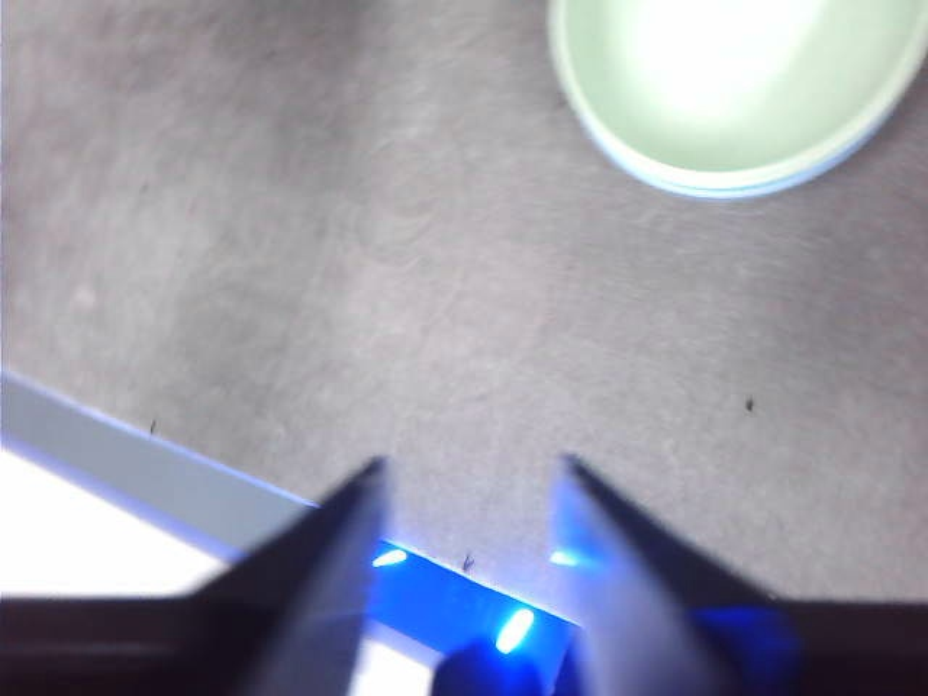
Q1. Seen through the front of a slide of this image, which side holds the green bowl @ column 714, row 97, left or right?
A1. Right

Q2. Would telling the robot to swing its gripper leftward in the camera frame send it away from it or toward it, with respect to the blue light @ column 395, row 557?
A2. Toward it

